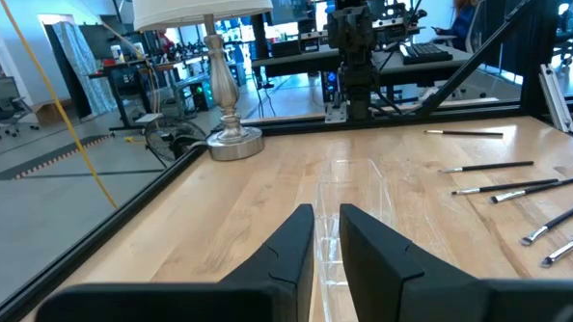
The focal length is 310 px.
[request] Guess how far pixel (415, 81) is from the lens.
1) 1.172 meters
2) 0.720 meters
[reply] 1)
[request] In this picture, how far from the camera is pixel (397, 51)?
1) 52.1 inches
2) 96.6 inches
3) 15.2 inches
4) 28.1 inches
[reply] 1)
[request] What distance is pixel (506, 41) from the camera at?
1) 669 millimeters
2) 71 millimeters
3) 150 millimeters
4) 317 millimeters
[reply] 1)
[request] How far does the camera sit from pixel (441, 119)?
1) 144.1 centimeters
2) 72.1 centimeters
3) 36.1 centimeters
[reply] 2)
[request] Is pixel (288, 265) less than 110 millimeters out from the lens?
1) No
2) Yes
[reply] 2)
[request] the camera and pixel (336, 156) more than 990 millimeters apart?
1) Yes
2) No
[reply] 2)
